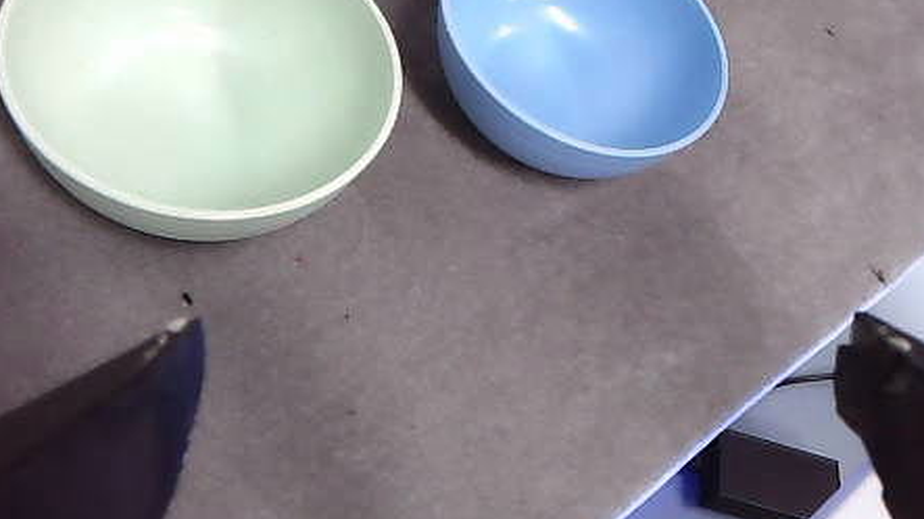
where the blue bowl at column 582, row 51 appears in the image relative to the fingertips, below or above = above
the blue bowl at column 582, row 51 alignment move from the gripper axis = right by 2.9 centimetres, down by 4.6 centimetres
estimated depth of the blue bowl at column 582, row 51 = 48.0 centimetres
